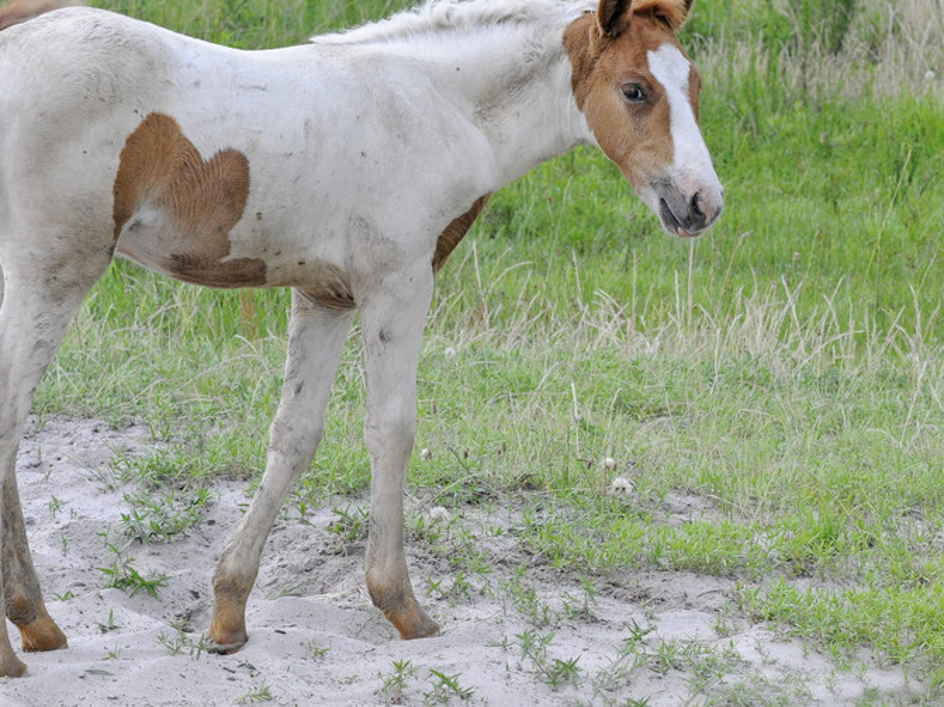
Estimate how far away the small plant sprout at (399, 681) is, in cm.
744.9
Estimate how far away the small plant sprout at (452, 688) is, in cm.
738.7
